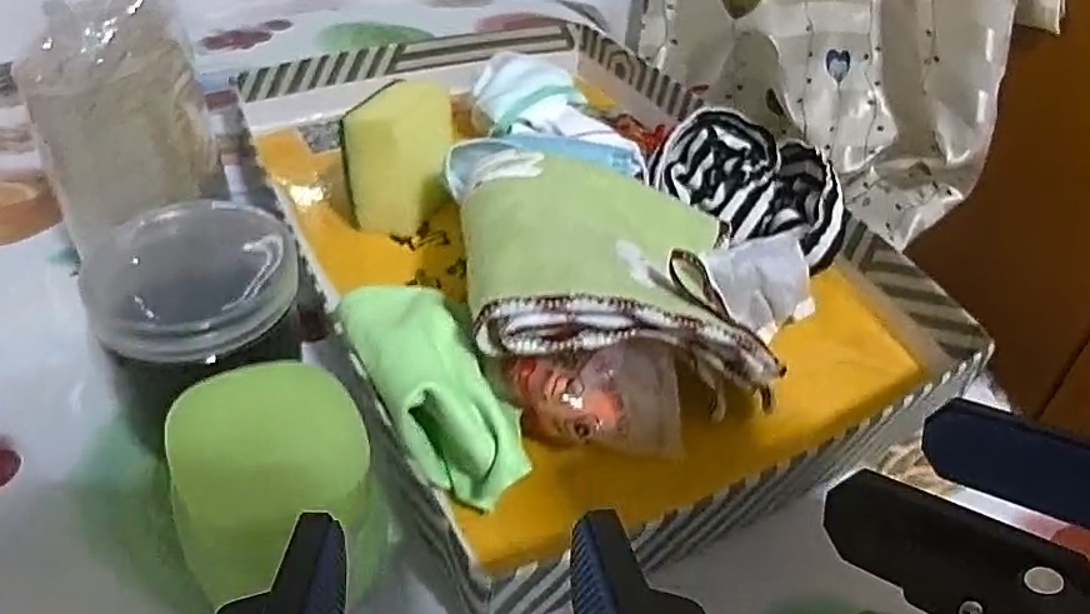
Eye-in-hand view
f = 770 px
- Which way, up or down in the image, would the green towel at <409, 339> have to slide to end up at the yellow sponge?
Options: down | up
- up
- Is the green towel at <409, 339> narrow enough for gripper fingers that max out at 1.5 centimetres?
Options: Yes | No
- No
